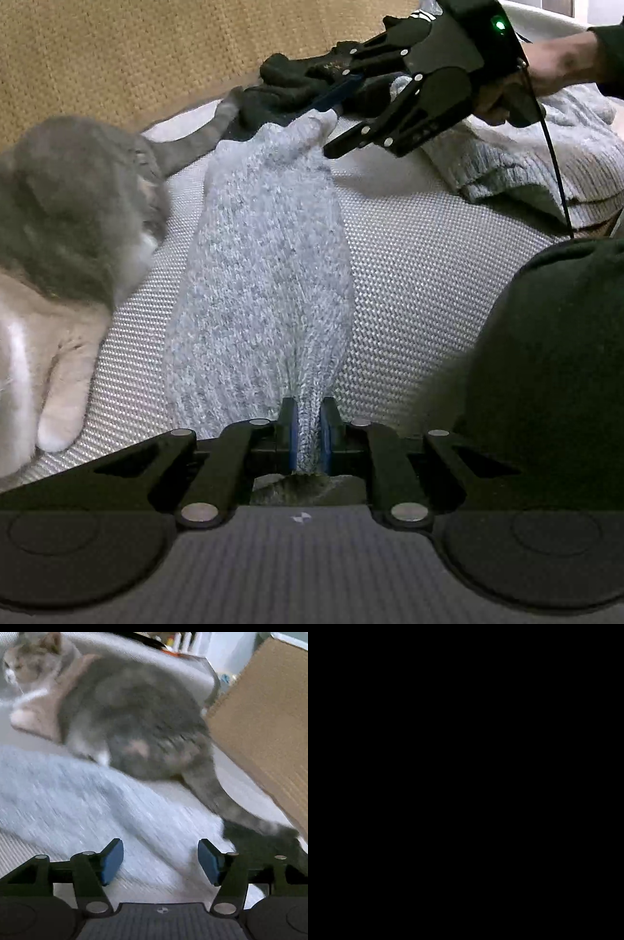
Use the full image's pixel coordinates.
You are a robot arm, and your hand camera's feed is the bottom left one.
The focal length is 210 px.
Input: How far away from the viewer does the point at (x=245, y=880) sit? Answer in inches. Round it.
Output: 3 in from the camera.
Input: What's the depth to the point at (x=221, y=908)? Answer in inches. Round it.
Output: The point at (x=221, y=908) sits about 2 in away.
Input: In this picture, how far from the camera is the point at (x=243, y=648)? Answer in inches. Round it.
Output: The point at (x=243, y=648) sits about 24 in away.
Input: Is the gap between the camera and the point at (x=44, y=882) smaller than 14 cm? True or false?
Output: True.
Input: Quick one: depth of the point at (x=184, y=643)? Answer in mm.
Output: Its depth is about 786 mm.
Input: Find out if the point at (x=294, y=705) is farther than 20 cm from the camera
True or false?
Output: True.
